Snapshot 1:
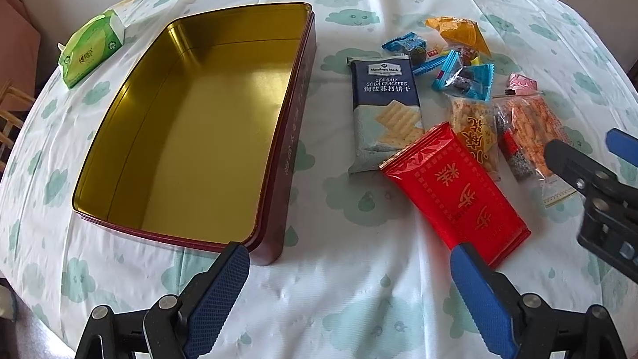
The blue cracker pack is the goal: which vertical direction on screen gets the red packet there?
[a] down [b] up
b
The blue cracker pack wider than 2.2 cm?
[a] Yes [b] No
a
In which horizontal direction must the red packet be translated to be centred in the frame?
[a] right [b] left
b
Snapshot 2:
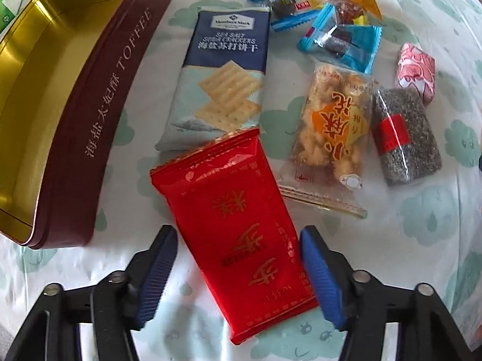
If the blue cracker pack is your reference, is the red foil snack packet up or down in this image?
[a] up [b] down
b
